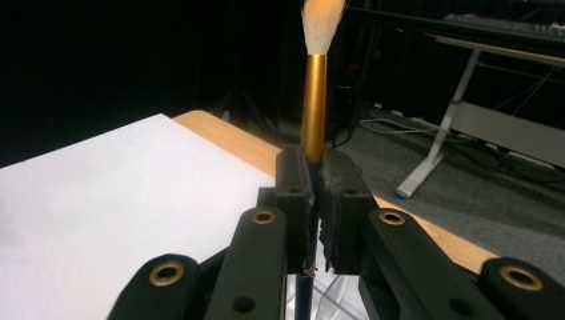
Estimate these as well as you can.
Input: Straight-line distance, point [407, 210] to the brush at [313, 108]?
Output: 140.7cm
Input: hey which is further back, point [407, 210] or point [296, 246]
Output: Point [407, 210]
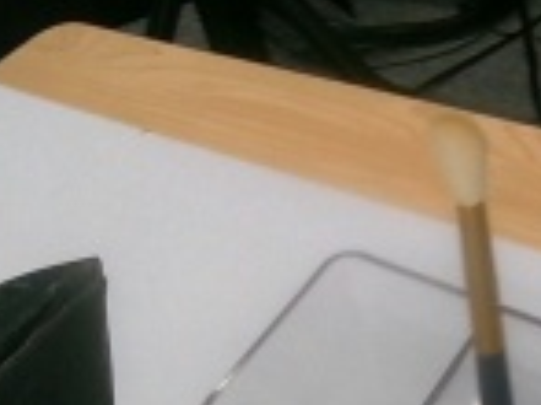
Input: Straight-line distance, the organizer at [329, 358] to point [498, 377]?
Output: 4.9cm
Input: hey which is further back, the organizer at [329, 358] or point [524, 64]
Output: Point [524, 64]
